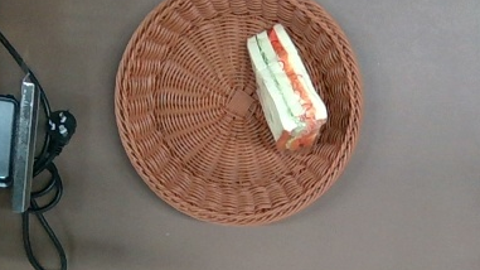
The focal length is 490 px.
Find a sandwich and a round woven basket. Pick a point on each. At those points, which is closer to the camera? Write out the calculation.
Sandwich: pixel (286, 88), depth ≈ 53.4 cm
Round woven basket: pixel (194, 111), depth ≈ 61.6 cm
Comparison: 53.4 < 61.6
Closer to the camera: sandwich
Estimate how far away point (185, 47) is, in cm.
59.9
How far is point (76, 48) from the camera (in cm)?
61.0
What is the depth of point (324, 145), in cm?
61.9
